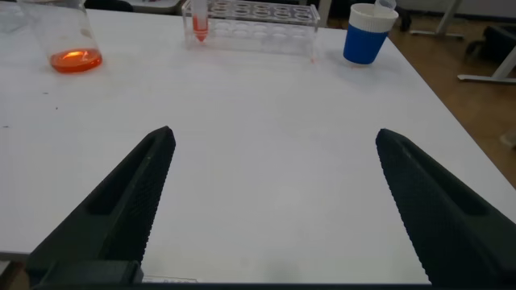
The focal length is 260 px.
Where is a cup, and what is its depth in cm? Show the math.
Location: (372, 24)
Endpoints: (347, 31), (386, 37)
Span in pixels = sqrt((386 - 347)**2 + (37 - 31)**2) = 39 px
Real span ~ 6.4 cm
Depth = focal length * real span / span in pixels = 260 * 6.4 / 39 = 42.7 cm
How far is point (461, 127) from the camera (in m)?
0.371
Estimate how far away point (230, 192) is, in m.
0.269
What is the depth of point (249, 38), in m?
0.483
